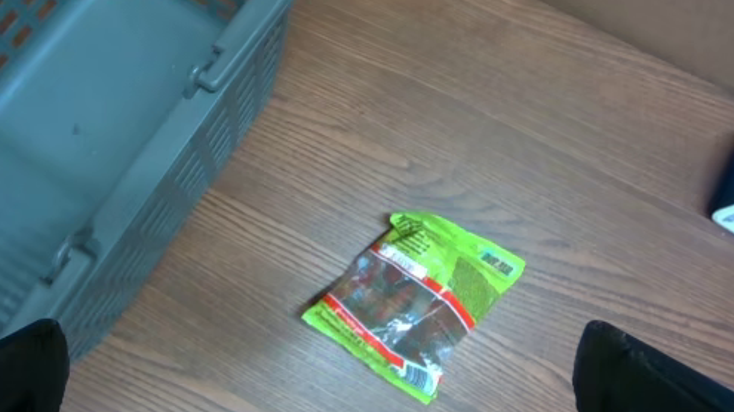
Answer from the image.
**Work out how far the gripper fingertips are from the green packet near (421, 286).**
14.5 in

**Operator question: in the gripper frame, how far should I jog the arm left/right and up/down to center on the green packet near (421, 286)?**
right 3.9 in, down 8.4 in

